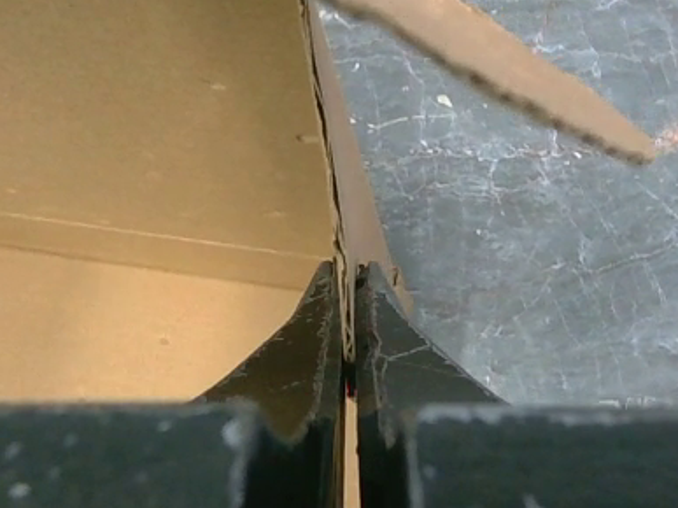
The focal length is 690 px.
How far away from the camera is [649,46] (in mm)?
359

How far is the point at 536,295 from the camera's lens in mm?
335

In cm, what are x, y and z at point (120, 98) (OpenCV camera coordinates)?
(-5.7, -4.0, 17.6)

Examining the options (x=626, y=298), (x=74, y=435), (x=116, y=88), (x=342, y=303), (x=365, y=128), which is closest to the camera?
(x=74, y=435)

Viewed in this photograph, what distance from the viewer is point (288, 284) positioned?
1.062 feet

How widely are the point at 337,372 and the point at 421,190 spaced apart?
0.881ft

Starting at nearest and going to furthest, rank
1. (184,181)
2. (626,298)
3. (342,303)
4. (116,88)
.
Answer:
(342,303) < (116,88) < (184,181) < (626,298)

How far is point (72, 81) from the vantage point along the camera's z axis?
17.2 centimetres

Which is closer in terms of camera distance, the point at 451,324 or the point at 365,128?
the point at 451,324

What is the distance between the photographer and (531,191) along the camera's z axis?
347mm

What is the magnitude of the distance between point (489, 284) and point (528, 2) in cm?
16.3

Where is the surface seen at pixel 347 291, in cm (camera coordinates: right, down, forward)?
(0.2, 0.7, 12.5)

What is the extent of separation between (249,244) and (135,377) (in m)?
0.110

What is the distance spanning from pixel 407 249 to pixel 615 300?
10.5cm

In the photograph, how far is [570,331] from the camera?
1.083 ft

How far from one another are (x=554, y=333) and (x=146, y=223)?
19.6 cm

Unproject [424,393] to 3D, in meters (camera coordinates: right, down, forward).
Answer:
(0.010, 0.016, 0.081)

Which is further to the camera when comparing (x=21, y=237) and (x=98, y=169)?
(x=21, y=237)

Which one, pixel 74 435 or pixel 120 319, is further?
pixel 120 319

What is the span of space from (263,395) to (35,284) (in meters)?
0.307

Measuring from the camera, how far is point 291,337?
4.02 inches

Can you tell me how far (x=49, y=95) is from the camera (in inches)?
7.17

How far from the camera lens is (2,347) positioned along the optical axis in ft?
1.142
